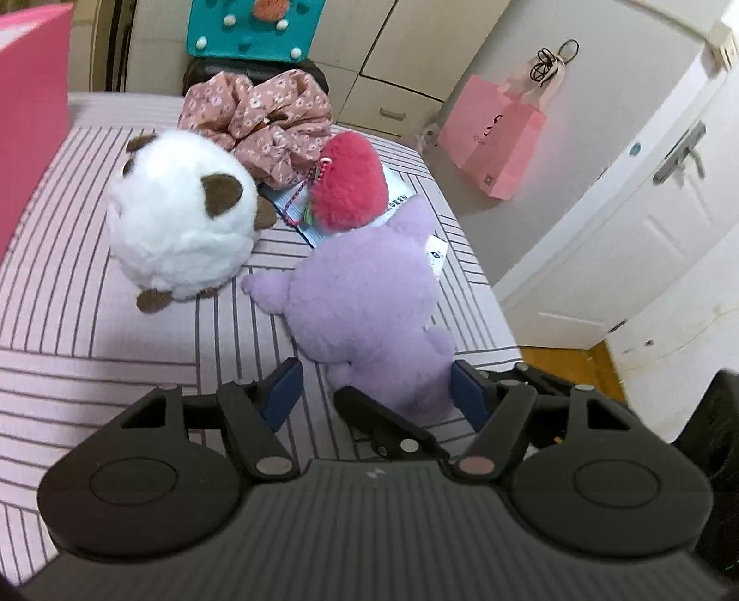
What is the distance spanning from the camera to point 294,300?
0.161 meters

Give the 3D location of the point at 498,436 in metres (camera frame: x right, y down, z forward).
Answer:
(0.028, 0.034, 0.069)

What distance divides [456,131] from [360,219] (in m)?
0.845

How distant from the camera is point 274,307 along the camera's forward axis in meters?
0.170

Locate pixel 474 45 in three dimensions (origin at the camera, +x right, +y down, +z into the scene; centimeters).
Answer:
(32.9, -77.5, 88.1)

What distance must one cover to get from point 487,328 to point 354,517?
0.218 m

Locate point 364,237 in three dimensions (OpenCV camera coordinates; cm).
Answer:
(-0.4, -2.3, 16.4)

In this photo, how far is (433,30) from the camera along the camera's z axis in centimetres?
81.3

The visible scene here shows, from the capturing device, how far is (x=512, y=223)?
822mm

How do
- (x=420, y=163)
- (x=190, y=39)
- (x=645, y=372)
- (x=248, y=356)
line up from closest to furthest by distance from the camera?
(x=248, y=356)
(x=420, y=163)
(x=190, y=39)
(x=645, y=372)

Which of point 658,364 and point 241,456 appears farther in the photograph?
point 658,364

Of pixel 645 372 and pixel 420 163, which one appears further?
pixel 645 372

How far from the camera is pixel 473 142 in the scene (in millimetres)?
850

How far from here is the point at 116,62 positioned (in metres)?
0.650

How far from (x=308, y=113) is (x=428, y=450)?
186mm

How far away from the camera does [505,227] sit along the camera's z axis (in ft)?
2.770

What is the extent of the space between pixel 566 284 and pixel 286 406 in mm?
1011

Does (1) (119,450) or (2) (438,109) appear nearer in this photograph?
(1) (119,450)

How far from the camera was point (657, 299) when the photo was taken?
1149 millimetres

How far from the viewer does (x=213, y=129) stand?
0.557 feet

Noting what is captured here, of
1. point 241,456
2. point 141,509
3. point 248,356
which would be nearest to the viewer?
point 141,509

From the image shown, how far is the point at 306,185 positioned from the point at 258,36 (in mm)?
641

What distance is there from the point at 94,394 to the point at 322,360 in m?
0.112
